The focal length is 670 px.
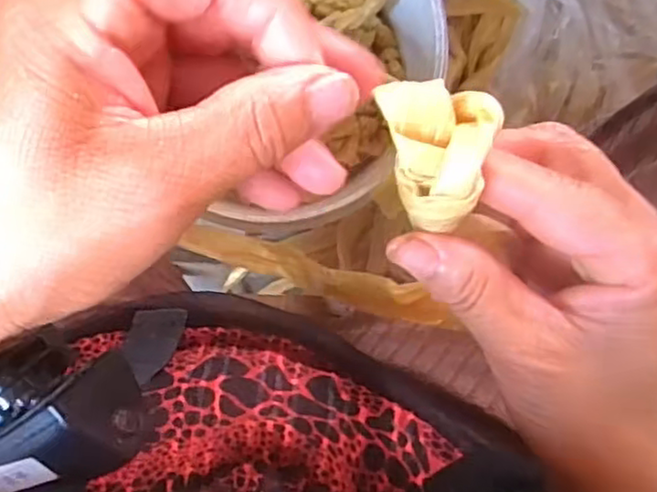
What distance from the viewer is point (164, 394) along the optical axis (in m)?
0.30

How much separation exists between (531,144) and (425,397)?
18.3cm

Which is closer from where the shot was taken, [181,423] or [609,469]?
[609,469]

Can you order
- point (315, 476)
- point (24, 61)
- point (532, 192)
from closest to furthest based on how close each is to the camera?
point (24, 61)
point (532, 192)
point (315, 476)

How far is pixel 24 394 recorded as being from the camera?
185 mm

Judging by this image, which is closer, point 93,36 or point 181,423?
point 93,36

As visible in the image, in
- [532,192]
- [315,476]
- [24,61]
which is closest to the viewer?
[24,61]

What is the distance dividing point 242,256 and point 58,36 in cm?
35.5

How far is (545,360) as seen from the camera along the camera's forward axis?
0.20 metres

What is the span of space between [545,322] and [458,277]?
28 mm

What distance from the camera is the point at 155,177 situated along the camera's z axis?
147 millimetres

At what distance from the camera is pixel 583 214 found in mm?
197

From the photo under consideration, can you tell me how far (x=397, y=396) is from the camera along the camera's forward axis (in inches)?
14.33

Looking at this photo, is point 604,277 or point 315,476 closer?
point 604,277

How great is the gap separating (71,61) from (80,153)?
0.065 feet

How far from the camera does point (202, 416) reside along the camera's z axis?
0.29 metres

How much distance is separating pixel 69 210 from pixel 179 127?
0.102 ft

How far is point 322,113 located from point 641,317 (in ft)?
0.35

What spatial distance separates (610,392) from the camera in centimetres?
19.7

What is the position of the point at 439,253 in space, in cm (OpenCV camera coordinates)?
(3.2, 0.3, 20.3)

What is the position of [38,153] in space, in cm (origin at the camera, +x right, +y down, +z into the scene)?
(-6.3, -2.0, 14.4)

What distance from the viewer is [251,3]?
0.537 ft

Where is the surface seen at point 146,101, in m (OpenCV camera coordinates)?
(-0.044, -0.034, 0.159)
